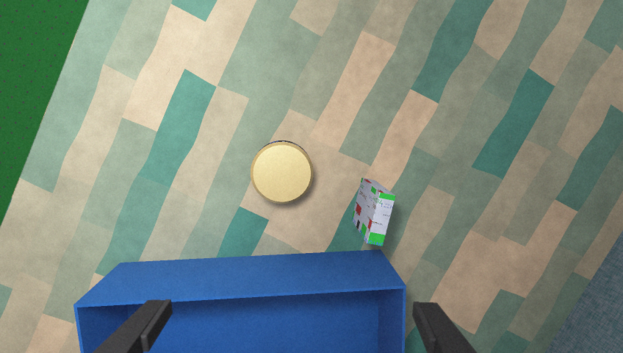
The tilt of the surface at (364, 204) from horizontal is 90 deg.
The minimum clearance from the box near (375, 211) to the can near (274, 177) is 7.3 cm.
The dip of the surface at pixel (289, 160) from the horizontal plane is 0 deg.
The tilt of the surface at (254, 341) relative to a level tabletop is 0 deg.
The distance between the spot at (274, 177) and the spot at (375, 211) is 14.2 cm.
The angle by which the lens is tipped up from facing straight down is 11 deg.
